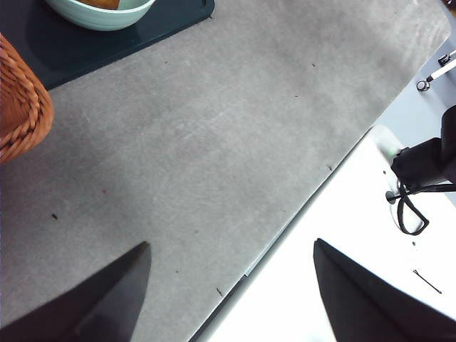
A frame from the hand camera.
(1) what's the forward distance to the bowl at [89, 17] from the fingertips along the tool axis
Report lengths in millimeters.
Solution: 209
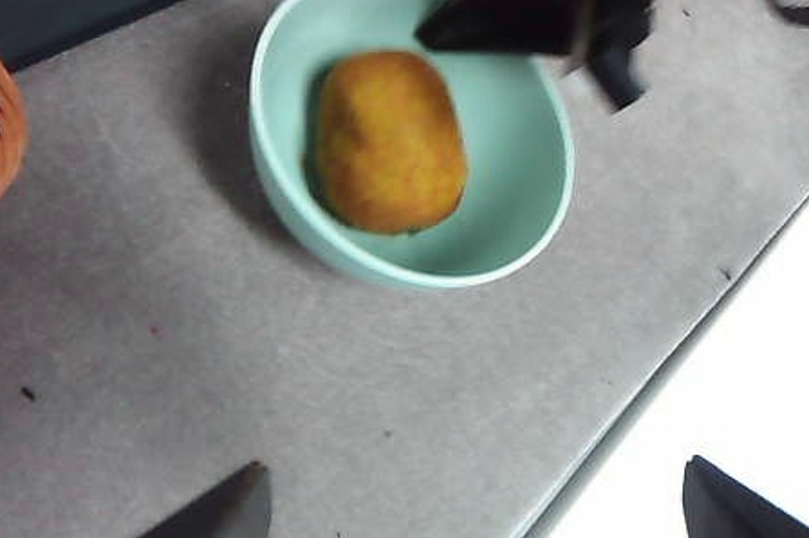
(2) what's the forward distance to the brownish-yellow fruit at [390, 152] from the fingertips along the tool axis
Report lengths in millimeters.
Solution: 192
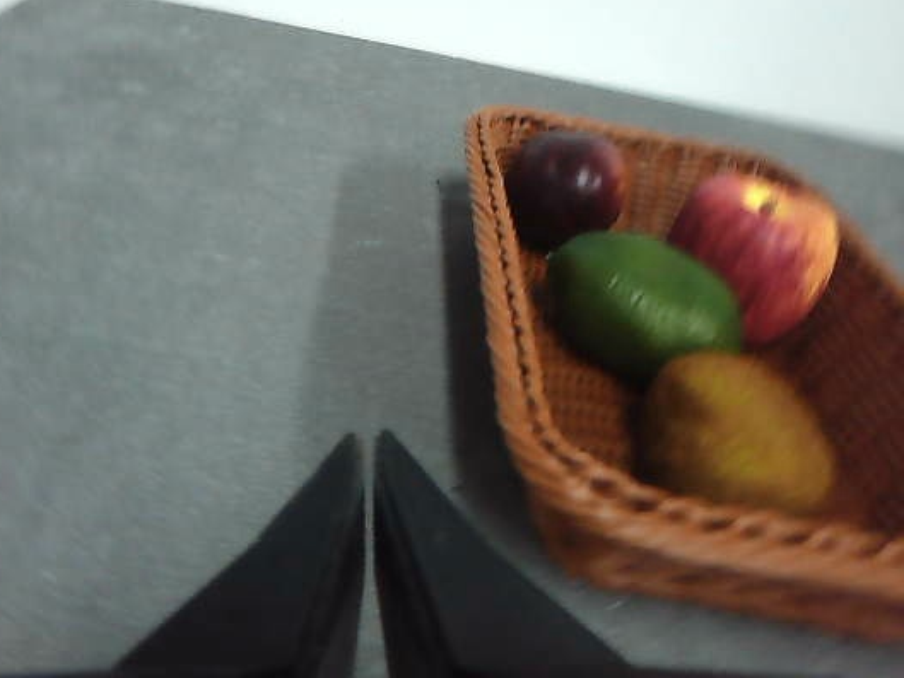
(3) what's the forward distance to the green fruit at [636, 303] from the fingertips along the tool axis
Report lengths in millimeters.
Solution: 179
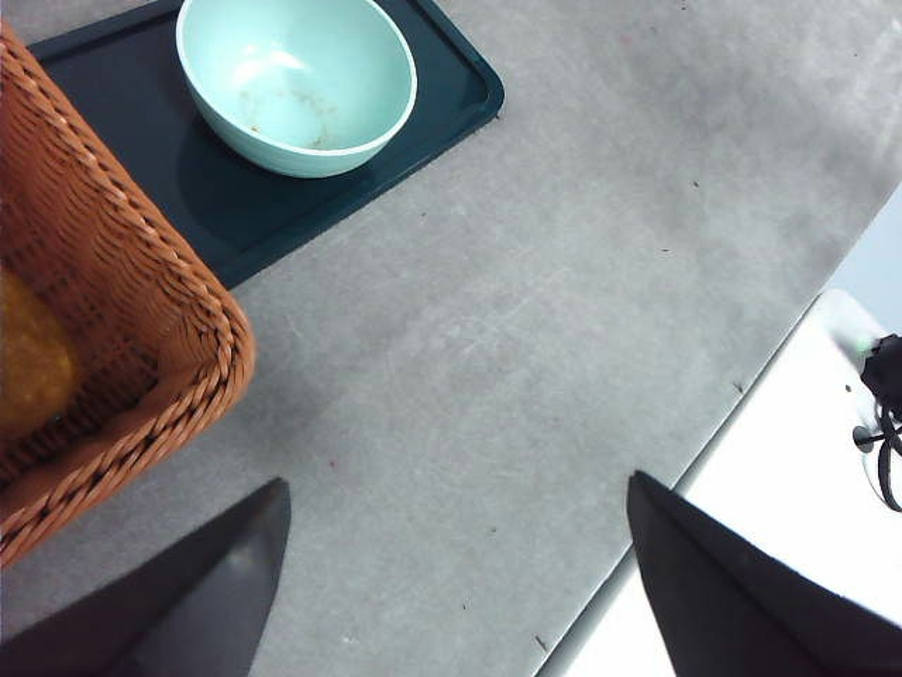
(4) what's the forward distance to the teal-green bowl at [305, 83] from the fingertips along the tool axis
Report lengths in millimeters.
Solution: 310
